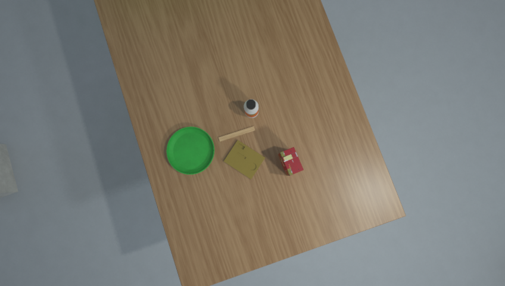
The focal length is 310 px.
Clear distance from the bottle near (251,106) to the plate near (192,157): 14.1 cm
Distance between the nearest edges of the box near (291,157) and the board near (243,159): 4.4 cm
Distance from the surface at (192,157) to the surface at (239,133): 18.1 cm
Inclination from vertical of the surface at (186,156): 90°
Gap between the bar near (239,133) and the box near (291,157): 11.3 cm
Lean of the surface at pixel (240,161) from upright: 89°
